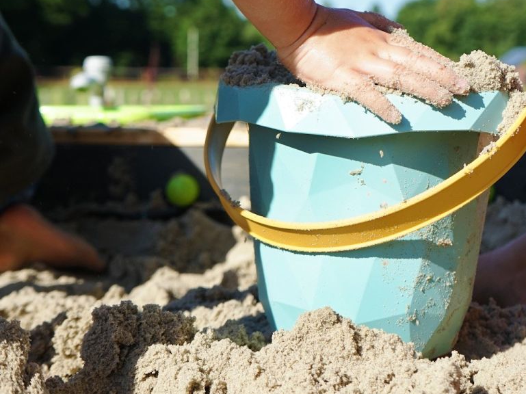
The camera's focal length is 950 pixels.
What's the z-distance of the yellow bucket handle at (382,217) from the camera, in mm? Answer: Relative to the camera, the yellow bucket handle at (382,217) sits at a depth of 549 millimeters.
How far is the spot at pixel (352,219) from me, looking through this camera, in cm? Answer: The distance between the lens and the spot at pixel (352,219) is 55.4 centimeters.
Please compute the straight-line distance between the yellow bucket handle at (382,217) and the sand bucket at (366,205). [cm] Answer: The yellow bucket handle at (382,217) and the sand bucket at (366,205) sit about 1.6 centimeters from each other.
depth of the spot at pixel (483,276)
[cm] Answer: From where the picture was taken, the spot at pixel (483,276) is about 70.8 centimeters away.
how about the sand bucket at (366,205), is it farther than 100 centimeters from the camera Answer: no
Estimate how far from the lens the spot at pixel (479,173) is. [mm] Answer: The spot at pixel (479,173) sits 554 millimeters from the camera.
